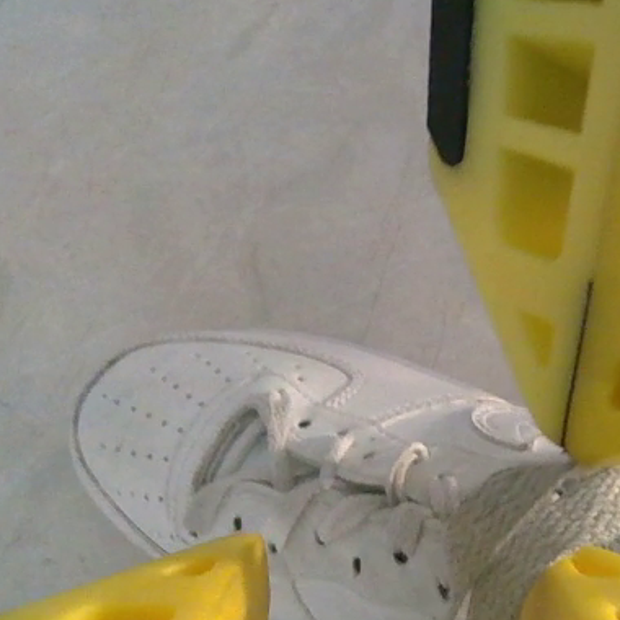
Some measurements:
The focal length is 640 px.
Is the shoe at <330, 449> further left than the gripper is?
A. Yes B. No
A
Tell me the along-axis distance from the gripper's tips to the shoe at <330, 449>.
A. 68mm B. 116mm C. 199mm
A
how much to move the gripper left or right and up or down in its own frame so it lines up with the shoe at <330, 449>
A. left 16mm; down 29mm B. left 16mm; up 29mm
A
